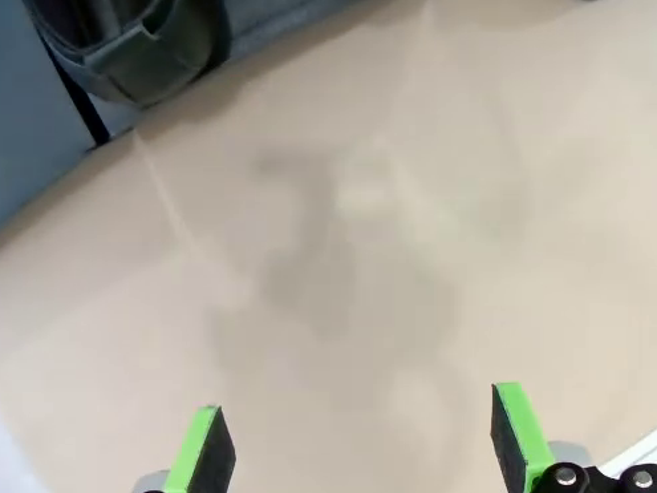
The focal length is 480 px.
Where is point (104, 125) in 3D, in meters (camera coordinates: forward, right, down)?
(0.236, -0.122, -0.066)

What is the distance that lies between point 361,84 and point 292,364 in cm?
18.6

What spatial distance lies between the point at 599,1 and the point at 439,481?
370 mm

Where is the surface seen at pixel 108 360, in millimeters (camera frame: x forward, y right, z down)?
(313, -159, 80)

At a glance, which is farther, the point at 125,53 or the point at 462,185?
the point at 462,185

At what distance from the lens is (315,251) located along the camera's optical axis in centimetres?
30.2

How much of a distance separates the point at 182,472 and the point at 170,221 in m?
0.219

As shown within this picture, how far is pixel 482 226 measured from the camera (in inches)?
11.69

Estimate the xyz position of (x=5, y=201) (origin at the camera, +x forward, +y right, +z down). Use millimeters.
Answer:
(236, -189, -29)

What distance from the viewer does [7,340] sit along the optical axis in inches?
12.37

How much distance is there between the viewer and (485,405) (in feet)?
1.015

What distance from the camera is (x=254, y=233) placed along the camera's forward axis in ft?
0.988

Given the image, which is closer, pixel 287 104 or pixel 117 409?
pixel 287 104

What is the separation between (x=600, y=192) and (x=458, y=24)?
148 millimetres

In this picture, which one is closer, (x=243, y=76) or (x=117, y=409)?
(x=243, y=76)

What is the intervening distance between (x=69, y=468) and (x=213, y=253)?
22.3cm

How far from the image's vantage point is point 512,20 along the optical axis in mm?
281

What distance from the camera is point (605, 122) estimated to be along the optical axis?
28.6 cm

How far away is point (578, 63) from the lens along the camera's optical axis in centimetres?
28.3

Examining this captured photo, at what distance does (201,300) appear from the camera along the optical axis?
0.307 m

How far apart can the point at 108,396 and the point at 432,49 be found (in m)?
0.328
